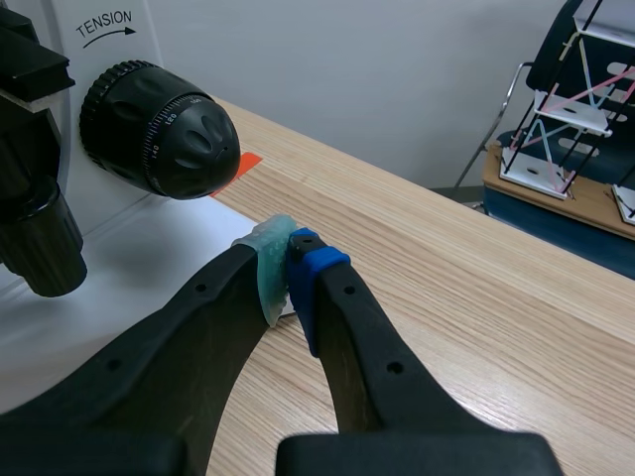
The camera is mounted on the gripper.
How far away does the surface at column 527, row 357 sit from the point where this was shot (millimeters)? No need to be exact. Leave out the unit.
263
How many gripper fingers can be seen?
There are two gripper fingers in view.
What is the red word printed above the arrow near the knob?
The word is black, not red; it says TENSION
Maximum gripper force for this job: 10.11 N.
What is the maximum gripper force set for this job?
The maximum gripper force is 10.11 N.
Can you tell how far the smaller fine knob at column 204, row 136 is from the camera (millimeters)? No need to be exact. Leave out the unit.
161
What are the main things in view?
Black knob, gripper fingers, wooden tabletop, chair, rod-and-plate structure
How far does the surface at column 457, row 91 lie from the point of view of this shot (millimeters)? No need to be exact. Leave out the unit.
1138
